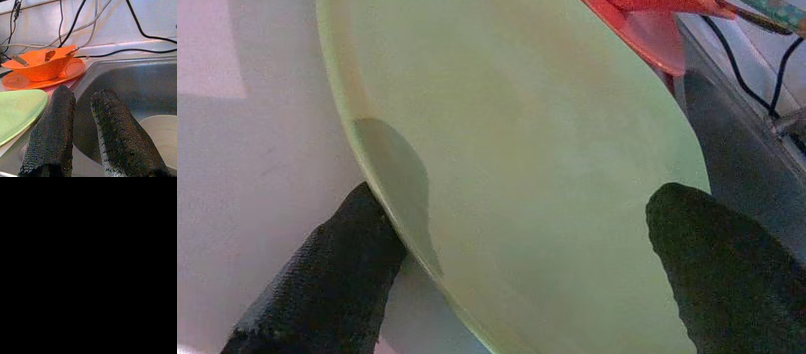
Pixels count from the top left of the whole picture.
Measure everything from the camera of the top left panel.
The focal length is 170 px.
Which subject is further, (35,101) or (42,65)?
(42,65)

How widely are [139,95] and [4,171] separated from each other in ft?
1.263

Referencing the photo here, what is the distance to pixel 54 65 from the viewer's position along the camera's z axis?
386 millimetres

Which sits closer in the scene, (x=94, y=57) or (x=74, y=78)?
(x=74, y=78)

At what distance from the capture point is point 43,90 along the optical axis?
0.367m

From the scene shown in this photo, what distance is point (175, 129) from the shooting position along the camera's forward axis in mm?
428

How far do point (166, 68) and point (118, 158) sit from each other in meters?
0.432

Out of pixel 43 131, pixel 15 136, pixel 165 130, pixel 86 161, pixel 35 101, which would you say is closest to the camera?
pixel 43 131

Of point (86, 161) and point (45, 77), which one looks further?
point (45, 77)

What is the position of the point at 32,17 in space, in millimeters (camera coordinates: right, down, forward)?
(-205, -261, 601)

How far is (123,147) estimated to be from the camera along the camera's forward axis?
64 mm

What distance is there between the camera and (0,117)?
283 mm

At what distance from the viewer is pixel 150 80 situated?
46.5 centimetres

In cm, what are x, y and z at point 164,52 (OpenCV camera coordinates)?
(21.5, -10.4, 50.1)

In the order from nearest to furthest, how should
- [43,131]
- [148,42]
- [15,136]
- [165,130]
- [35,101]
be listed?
[43,131] < [15,136] < [35,101] < [165,130] < [148,42]

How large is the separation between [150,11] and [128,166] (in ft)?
1.712

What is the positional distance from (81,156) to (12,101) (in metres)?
0.206

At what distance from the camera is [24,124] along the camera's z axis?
0.787ft

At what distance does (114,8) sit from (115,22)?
41 mm

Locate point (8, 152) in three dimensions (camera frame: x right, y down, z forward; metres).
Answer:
(-0.099, 0.078, 0.204)

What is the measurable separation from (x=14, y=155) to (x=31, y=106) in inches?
4.18

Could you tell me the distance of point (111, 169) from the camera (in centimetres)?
6.7

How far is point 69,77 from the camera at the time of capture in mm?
396
